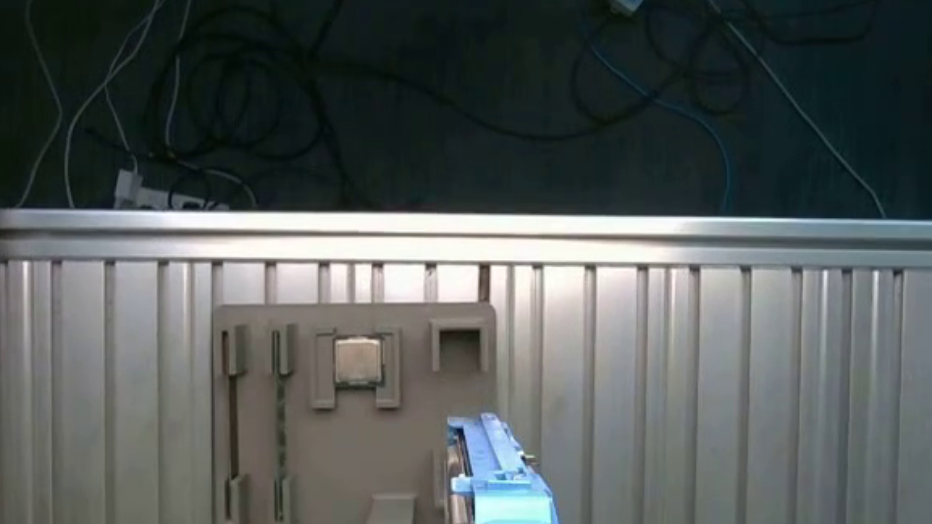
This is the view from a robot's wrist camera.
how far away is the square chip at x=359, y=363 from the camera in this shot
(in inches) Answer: 17.9 inches
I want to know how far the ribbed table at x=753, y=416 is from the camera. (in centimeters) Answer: 48.3 centimeters
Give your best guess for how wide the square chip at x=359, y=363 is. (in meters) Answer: 0.033 meters
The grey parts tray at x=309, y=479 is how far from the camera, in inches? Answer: 18.4 inches
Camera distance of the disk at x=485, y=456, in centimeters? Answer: 18.6 centimeters
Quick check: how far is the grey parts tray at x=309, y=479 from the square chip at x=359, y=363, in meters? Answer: 0.095 meters
